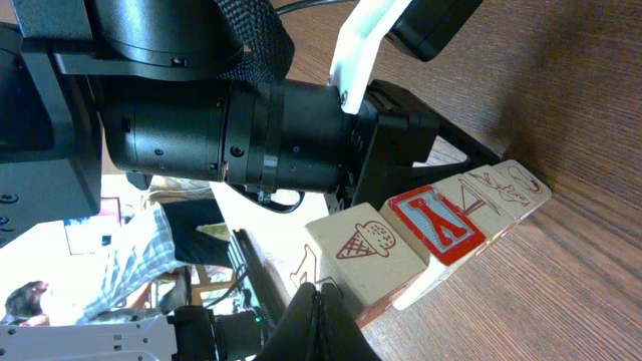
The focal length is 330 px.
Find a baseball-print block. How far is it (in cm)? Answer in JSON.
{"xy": [509, 168], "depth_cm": 17.6}
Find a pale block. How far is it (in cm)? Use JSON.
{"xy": [377, 265], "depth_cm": 10.1}
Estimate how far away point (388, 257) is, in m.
0.105
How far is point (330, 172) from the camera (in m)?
0.155
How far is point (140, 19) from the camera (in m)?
0.097
